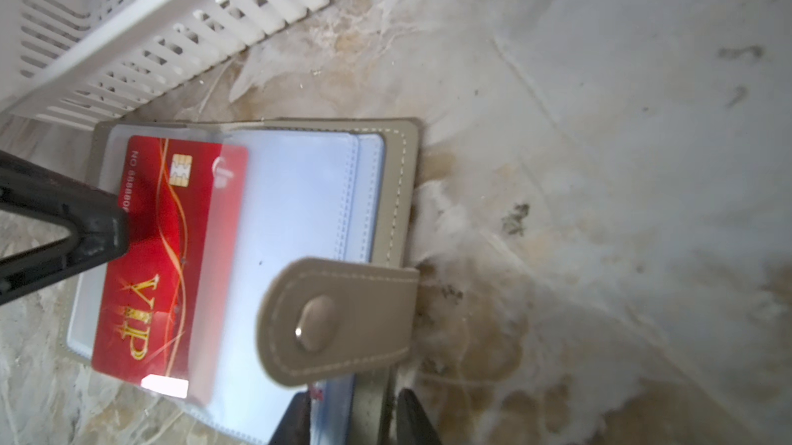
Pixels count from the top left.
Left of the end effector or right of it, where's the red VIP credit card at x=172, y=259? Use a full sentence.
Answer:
In the photo, the red VIP credit card at x=172, y=259 is found to the left of the gripper.
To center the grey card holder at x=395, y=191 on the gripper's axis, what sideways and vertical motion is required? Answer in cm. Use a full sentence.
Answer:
The alignment correction needed for the grey card holder at x=395, y=191 in the gripper's frame is 1.2 cm right and 4.9 cm up.
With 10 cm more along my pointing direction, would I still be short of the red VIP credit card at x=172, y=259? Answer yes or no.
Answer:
No.
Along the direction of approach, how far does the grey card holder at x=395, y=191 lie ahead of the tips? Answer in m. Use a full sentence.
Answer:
The gripper's remaining advance to be level with the grey card holder at x=395, y=191 is 0.034 m.
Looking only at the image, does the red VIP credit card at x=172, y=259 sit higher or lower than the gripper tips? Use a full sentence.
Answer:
The red VIP credit card at x=172, y=259 is higher in the image.
